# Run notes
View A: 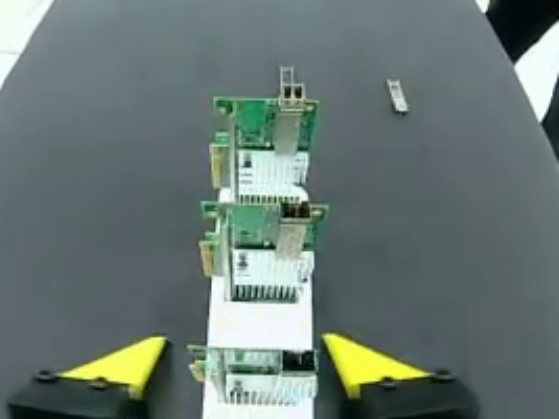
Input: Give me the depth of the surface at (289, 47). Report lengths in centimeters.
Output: about 51.9 cm
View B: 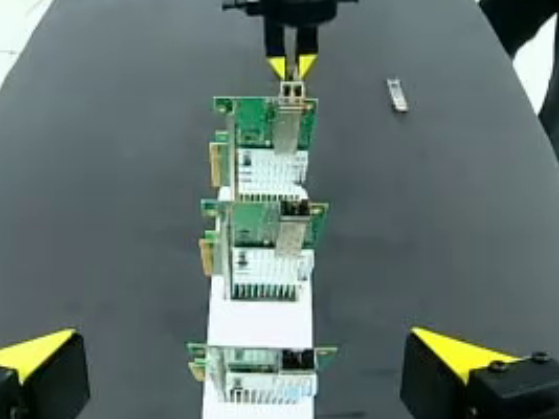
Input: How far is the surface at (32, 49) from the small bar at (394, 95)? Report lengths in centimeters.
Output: about 47.3 cm
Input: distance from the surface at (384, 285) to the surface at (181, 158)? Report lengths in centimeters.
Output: about 22.3 cm
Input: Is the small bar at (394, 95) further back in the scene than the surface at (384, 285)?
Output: yes
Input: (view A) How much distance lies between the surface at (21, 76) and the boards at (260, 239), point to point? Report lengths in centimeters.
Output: about 43.4 cm
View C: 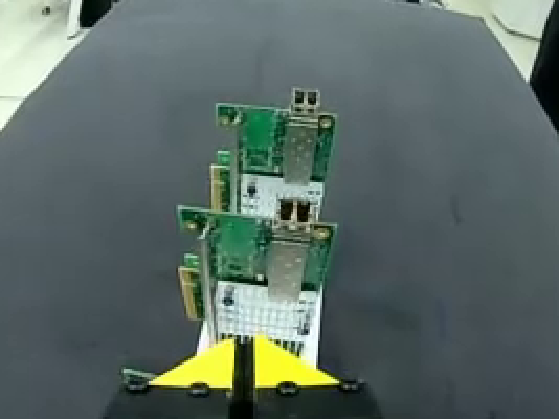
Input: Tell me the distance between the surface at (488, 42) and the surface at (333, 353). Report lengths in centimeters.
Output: about 60.5 cm
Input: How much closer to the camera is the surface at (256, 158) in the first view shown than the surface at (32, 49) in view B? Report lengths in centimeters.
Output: 20.1 cm
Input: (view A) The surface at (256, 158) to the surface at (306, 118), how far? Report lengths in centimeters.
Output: about 5.3 cm
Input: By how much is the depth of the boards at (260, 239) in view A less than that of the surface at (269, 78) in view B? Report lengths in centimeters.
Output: 24.1 cm
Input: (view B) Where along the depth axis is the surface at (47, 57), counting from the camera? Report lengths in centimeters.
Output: about 49.6 cm
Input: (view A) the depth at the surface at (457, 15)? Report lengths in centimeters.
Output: about 58.6 cm
